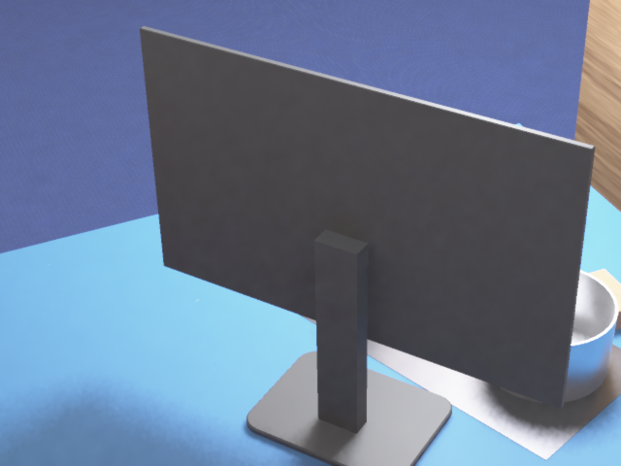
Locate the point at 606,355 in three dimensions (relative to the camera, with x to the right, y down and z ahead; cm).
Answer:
(37.4, 15.5, 167.0)

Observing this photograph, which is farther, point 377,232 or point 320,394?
point 320,394

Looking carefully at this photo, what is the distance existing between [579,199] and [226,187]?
0.443 meters

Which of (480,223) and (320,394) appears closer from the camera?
(480,223)

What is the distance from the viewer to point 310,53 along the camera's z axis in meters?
3.932

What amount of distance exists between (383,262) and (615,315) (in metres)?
0.355

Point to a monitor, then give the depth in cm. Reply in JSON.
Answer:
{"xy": [368, 238], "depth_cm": 147.8}

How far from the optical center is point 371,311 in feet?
5.032

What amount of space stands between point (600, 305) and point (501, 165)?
0.467 m

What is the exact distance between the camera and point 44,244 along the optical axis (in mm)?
1976

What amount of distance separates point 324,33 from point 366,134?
2686 millimetres

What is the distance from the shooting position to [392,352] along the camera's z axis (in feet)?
5.757

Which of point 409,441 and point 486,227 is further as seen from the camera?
point 409,441

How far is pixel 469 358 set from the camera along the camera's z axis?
1.491 meters

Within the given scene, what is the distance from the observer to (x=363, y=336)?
5.070 ft

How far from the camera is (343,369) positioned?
1569mm

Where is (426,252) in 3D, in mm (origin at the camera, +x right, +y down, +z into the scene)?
(126, 22, 1443)

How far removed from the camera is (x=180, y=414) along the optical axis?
5.467ft
